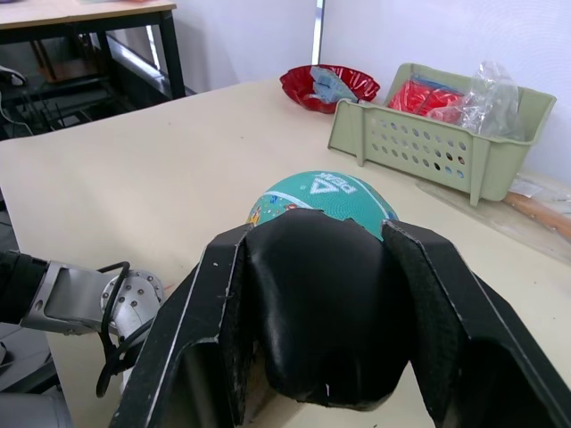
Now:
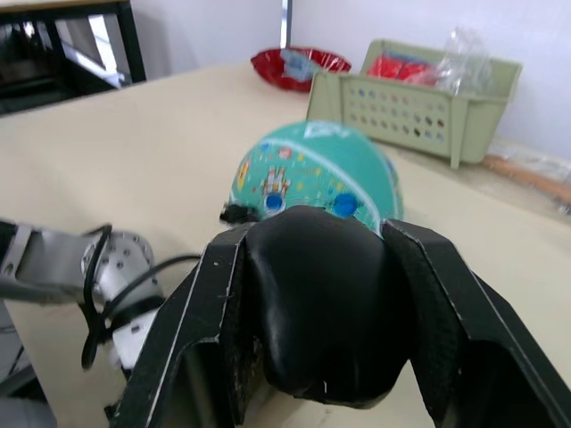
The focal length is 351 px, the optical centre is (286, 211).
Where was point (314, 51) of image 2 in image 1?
[344, 69]
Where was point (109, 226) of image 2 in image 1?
[127, 263]
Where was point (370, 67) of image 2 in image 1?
[397, 91]
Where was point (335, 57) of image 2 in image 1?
[365, 76]
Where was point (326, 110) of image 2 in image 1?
[348, 138]
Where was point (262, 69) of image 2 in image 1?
[291, 88]
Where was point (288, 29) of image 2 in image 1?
[320, 44]
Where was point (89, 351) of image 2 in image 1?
[103, 381]
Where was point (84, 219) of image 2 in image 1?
[113, 240]
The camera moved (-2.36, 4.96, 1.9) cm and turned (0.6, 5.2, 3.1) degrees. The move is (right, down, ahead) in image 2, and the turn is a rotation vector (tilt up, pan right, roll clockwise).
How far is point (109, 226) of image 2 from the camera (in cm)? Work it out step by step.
Match in image 1: (127, 263)
Lens distortion: small
Corrected for the turn = (127, 263) rotated by (-0.6, -5.2, -3.1) degrees = (90, 279)
Shift in y = 279 − 226 = 53 px
Pixels from centre = 279 − 211 = 68 px
Depth = (focal length × move down − pixels from centre × move ahead) / shift = (351 × 4.96 − 68 × 1.9) / 53 = (1740.96 − 129.2) / 53 = 1611.76 / 53 = 30.4 cm
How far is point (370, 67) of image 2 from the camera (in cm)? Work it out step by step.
Match in image 1: (397, 91)
Lens distortion: small
Corrected for the turn = (397, 91) rotated by (-0.6, -5.2, -3.1) degrees = (356, 93)
Shift in y = 93 − 67 = 26 px
Pixels from centre = 93 − 211 = -118 px
Depth = (focal length × move down − pixels from centre × move ahead) / shift = (351 × 4.96 − (-118) × 1.9) / 26 = (1740.96 − (-224.2)) / 26 = 1965.16 / 26 = 75.6 cm
